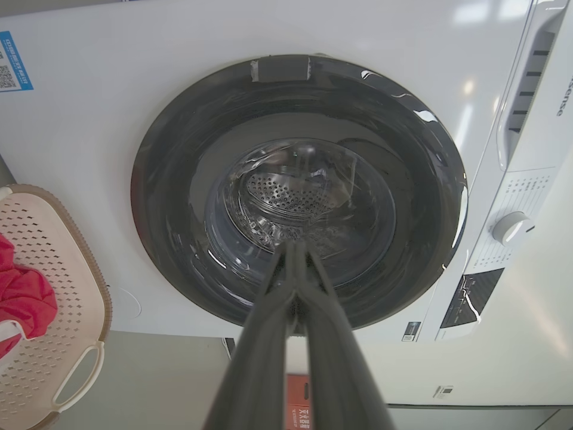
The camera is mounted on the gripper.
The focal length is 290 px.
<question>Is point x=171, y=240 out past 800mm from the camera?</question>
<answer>No.</answer>
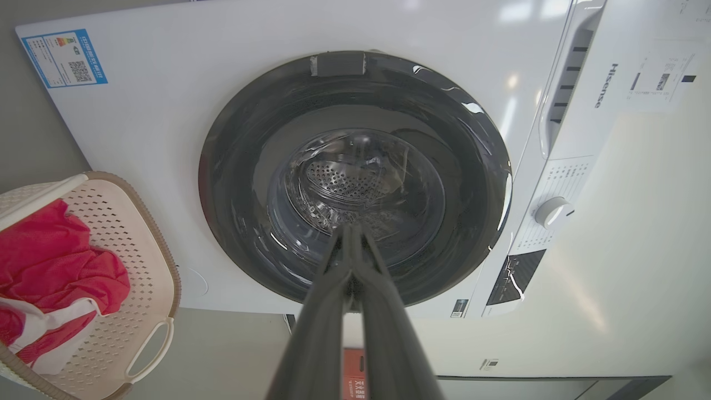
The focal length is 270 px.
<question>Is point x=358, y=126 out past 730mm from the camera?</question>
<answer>No.</answer>
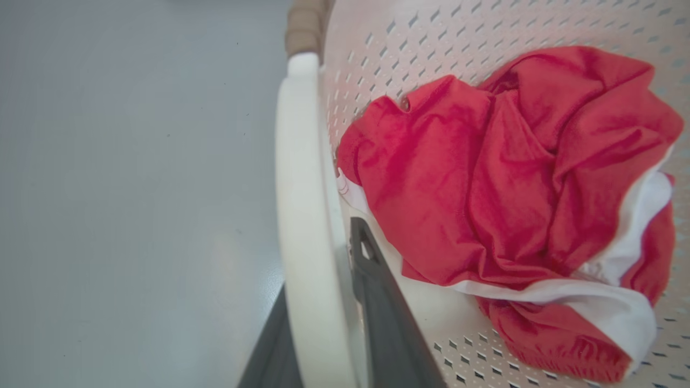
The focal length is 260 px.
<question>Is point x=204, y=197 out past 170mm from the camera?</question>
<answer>Yes.</answer>
